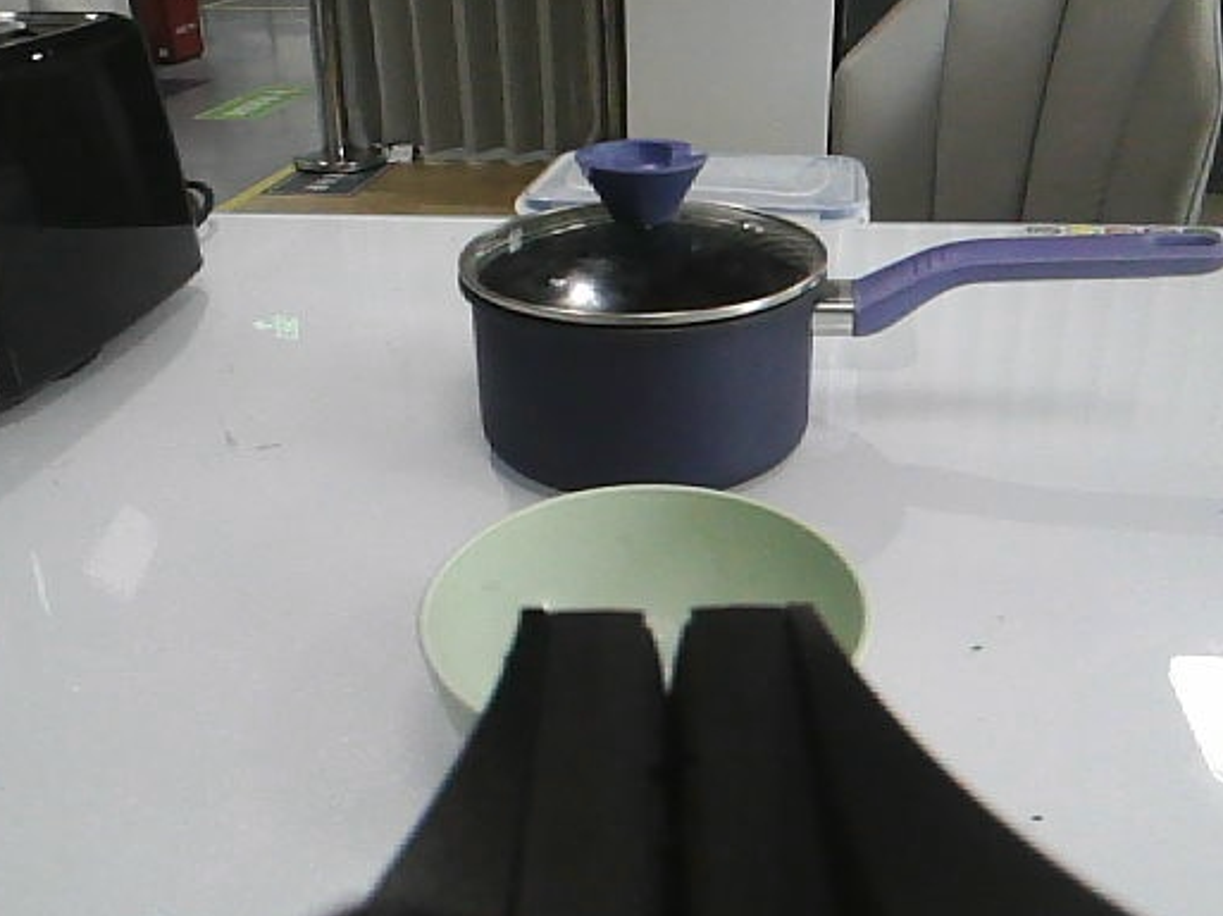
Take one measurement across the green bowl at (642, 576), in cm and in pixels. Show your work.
Actual size ≈ 13.7 cm
Edge pixels: (417, 628), (837, 551)
Size in the image = √((837 - 417)² + (628 - 551)²) = 427 px
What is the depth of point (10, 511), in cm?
52.1
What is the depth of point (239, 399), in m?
0.624
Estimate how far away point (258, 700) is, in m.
0.406
